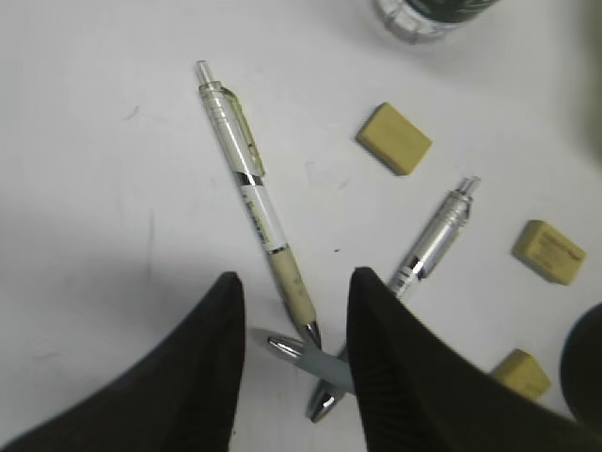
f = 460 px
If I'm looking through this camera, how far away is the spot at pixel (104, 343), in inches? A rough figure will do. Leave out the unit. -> 8
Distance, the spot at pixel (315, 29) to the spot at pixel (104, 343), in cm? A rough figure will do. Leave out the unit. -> 18
